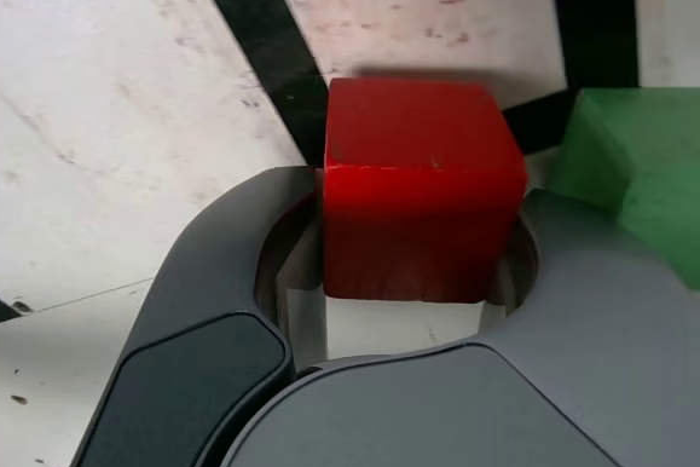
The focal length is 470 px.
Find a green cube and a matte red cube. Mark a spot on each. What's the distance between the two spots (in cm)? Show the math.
Green cube: pixel (629, 159), depth ~ 9.5 cm
Matte red cube: pixel (424, 167), depth ~ 8.8 cm
Difference in the image plane ~ 4.4 cm
Depth difference = 9.5 - 8.8 = 0.7 cm
Total distance = sqrt(difference in the image plane**2 + depth difference**2) = sqrt(4.4**2 + 0.7**2) = 4.5 cm
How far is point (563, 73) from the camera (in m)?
0.12
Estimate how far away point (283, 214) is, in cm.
9.5
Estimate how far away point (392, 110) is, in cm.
10.6
